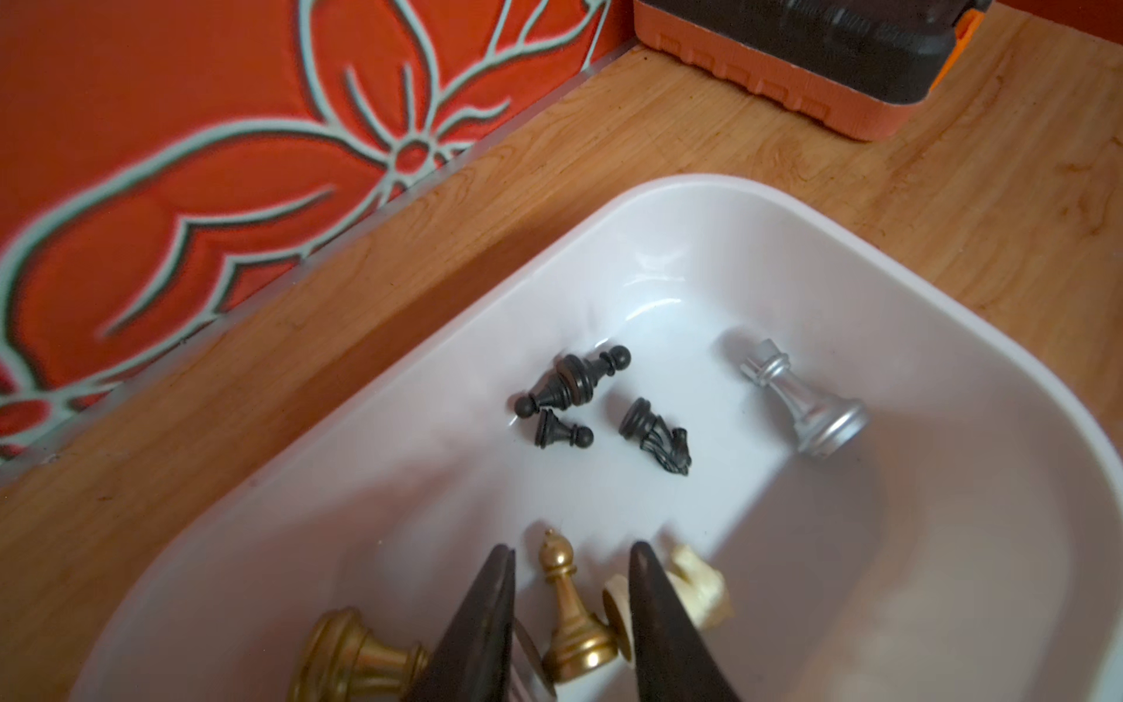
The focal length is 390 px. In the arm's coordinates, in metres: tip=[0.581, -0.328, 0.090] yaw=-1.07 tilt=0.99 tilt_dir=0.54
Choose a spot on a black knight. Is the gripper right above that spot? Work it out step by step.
Black knight: pixel (657, 434)
Spot straight below the gripper: (576, 567)
Error right in the image ≈ 0.033 m
Error up in the image ≈ 0.044 m
Image right, in the arm's axes = (cos(yaw), sin(yaw)) = (cos(-1.07), sin(-1.07)) = (0.480, -0.877)
Image up, in the arm's axes = (-sin(yaw), cos(yaw)) = (0.877, 0.480)
Move = error right · image right + error up · image up = 0.033 · (0.480, -0.877) + 0.044 · (0.877, 0.480) = (0.054, -0.008) m
Target = tip + move = (0.581, -0.328) + (0.054, -0.008) = (0.635, -0.336) m
Length of the move = √(0.054² + (-0.008)²) = 0.055 m
Lined up (within 0.02 m)? 0.055 ≥ 0.02, so no
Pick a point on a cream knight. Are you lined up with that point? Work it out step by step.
Cream knight: pixel (699, 587)
Spot straight below the gripper: (576, 567)
Error right in the image ≈ 0.042 m
Error up in the image ≈ -0.006 m
Image right, in the arm's axes = (cos(yaw), sin(yaw)) = (cos(-1.07), sin(-1.07)) = (0.480, -0.877)
Image up, in the arm's axes = (-sin(yaw), cos(yaw)) = (0.877, 0.480)
Move = error right · image right + error up · image up = 0.042 · (0.480, -0.877) + (-0.006) · (0.877, 0.480) = (0.015, -0.040) m
Target = tip + move = (0.581, -0.328) + (0.015, -0.040) = (0.596, -0.368) m
Length of the move = √(0.015² + (-0.040)²) = 0.043 m
Lined up (within 0.02 m)? 0.043 ≥ 0.02, so no
